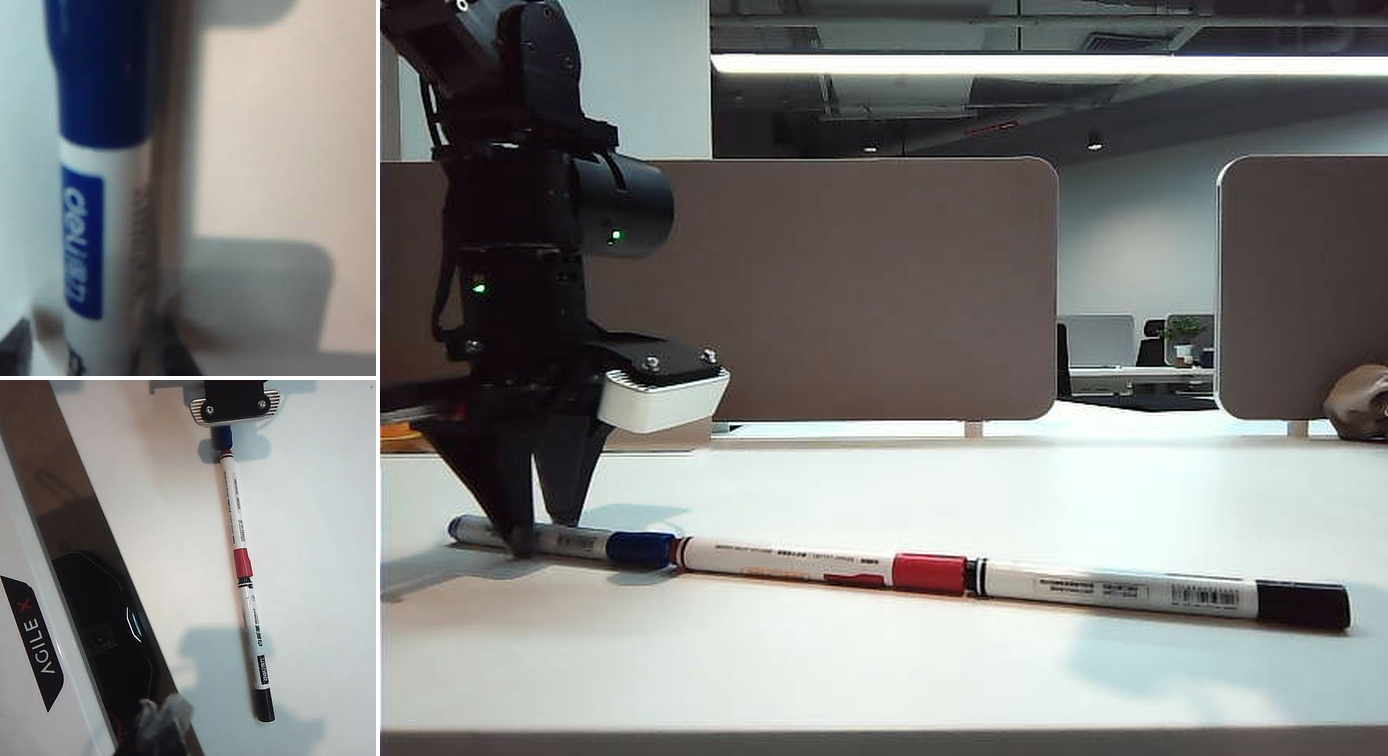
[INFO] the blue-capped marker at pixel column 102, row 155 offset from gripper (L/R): right: 0.3 cm
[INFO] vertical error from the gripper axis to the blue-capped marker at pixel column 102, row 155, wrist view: up: 4.2 cm
